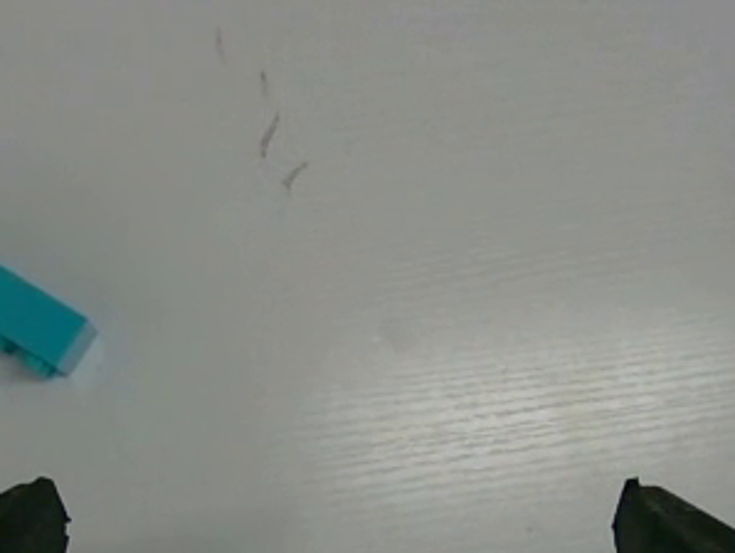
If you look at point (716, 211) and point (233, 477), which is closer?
point (233, 477)

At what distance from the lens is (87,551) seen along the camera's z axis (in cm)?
33.1

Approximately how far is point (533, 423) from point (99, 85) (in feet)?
0.674

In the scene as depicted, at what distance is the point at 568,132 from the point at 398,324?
4.16 inches

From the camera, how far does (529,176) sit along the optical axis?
0.387 m

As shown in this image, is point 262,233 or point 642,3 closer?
point 262,233

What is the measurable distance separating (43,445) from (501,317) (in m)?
0.175

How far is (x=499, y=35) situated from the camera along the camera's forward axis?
0.397 meters

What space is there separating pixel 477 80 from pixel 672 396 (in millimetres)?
147

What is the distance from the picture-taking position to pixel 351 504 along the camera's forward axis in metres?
0.349

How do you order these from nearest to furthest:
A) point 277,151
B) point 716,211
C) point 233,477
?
point 233,477 < point 277,151 < point 716,211

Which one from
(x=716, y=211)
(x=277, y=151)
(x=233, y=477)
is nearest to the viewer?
(x=233, y=477)

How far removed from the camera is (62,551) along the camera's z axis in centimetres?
15.2

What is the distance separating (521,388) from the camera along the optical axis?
0.368m

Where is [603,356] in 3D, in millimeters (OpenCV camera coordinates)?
(92, 32, 376)

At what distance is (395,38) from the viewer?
390mm

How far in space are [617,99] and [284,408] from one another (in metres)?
0.184

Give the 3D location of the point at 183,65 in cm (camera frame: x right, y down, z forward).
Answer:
(-6.9, -7.8, 37.3)

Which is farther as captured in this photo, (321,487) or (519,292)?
(519,292)

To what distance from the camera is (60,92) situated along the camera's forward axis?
1.192 feet

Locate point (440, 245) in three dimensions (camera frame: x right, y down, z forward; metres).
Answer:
(0.028, -0.011, 0.375)

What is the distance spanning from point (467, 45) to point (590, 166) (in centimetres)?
6.8

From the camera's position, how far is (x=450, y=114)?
1.269 feet
